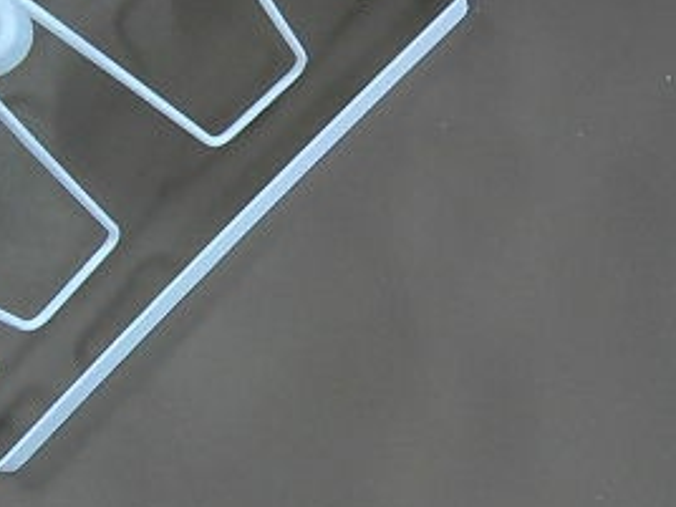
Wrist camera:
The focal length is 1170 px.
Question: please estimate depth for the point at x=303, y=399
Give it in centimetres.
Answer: 39.5 centimetres.

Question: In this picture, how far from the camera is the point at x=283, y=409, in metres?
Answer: 0.395 metres.

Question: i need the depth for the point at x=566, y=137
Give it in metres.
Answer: 0.399 metres.

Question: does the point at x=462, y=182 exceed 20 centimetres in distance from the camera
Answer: Yes.

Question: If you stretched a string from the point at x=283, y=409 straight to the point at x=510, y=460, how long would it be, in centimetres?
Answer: 7.7 centimetres.

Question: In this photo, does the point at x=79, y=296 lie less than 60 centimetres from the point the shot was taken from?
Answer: Yes.

